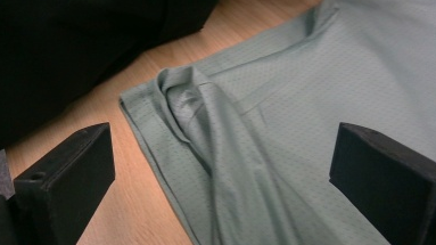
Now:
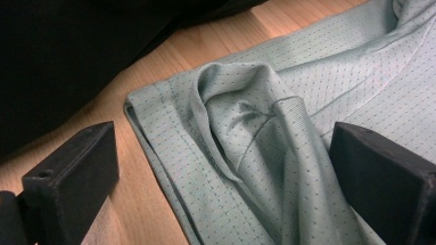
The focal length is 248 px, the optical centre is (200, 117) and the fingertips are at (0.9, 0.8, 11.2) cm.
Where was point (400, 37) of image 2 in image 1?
[307, 41]
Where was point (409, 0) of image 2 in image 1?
[318, 15]
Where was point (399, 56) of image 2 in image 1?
[304, 55]
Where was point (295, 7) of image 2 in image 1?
[241, 25]
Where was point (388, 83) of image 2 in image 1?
[296, 73]
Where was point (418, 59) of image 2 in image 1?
[316, 56]
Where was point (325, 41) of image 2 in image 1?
[258, 48]
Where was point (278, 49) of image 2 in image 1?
[224, 57]
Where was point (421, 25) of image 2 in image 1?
[322, 32]
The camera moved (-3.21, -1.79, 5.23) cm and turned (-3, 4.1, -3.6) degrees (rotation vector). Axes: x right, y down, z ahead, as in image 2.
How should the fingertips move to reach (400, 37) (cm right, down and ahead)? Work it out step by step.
Match in image 1: (307, 41)
Lens distortion: small
Corrected for the turn = (307, 41) rotated by (3, -4.1, 3.6) degrees = (293, 35)
Disparity in x = 293 - 400 = -107 px
Pixels from centre = 293 - 200 = 93 px
Depth = (focal length * move right - pixels from centre * move ahead) / disparity = (248 * (-3.21) - 93 * 5.23) / (-107) = (-796.08 - 486.39) / (-107) = -1282.47 / (-107) = 12.0 cm
Right of the camera: about 9.8 cm
Down from the camera: about -4.0 cm
Offset = (right, down, depth) - fingertips = (9.8, -4.0, 12.0) - (0.9, 0.8, 11.2) = (8.9, -4.8, 0.8) cm
Would the fingertips close on that exact spot? no
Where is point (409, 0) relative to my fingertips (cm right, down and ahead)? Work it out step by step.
Match in image 1: (318, 15)
Lens distortion: small
Corrected for the turn = (318, 15) rotated by (3, -4.1, 3.6) degrees = (306, 10)
Disparity in x = 306 - 409 = -103 px
Pixels from centre = 306 - 200 = 106 px
Depth = (focal length * move right - pixels from centre * move ahead) / disparity = (248 * (-3.21) - 106 * 5.23) / (-103) = (-796.08 - 554.38) / (-103) = -1350.46 / (-103) = 13.1 cm
Right of the camera = (x - centre x) * depth / focal length = (409 - 200) * 13.1 / 248 = 11.0 cm
Down from the camera = (y - centre y) * depth / focal length = (0 - 117) * 13.1 / 248 = -6.2 cm
Offset = (right, down, depth) - fingertips = (11.0, -6.2, 13.1) - (0.9, 0.8, 11.2) = (10.1, -7.0, 1.9) cm
Would the fingertips close on that exact spot? no
